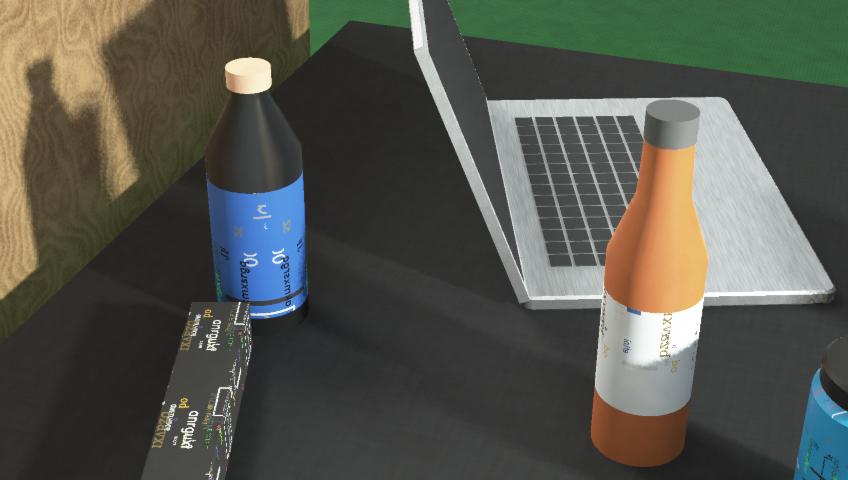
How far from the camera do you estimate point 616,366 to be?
0.816 metres

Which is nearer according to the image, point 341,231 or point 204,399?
point 204,399

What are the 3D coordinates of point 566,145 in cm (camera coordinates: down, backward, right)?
(-8.4, -120.3, 12.7)

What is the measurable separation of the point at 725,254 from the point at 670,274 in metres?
0.286

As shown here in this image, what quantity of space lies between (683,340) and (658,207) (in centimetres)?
8.8

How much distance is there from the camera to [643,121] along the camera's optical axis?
1.249m

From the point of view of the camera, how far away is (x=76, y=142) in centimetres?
110.7

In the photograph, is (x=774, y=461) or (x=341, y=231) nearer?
(x=774, y=461)

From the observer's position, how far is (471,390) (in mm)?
912

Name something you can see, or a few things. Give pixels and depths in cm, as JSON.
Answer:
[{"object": "bottle", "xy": [652, 300], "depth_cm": 78.2}]

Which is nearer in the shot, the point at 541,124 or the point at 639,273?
the point at 639,273

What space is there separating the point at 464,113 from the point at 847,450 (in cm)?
39.6

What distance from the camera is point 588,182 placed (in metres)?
1.143

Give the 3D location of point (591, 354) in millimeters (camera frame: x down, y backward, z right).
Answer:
(80, -949, 118)

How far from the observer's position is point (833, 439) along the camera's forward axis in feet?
2.361

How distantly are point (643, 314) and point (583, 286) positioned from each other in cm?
21.5

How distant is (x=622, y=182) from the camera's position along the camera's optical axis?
114.5 cm

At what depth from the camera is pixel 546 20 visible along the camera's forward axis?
3.202m
